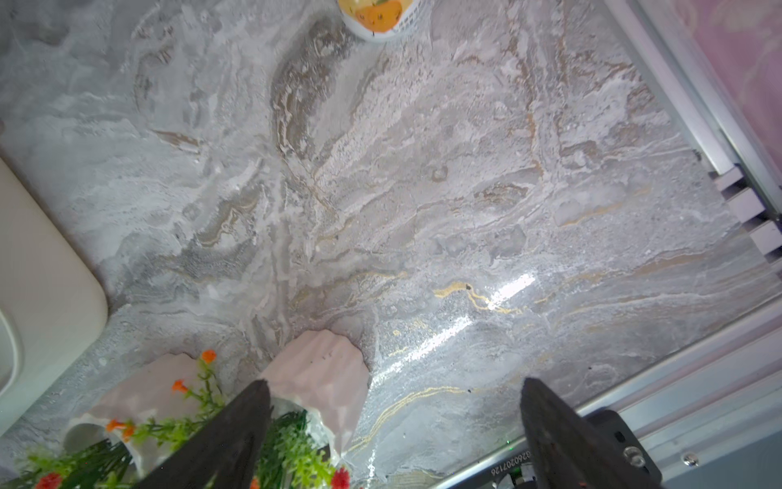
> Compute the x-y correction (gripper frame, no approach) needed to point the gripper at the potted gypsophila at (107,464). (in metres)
left by 0.236 metres and down by 0.168 metres
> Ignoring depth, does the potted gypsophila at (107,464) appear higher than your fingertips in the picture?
no
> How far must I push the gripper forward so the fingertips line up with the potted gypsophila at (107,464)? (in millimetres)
about 61 millimetres
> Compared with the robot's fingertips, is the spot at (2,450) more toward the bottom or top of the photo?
bottom
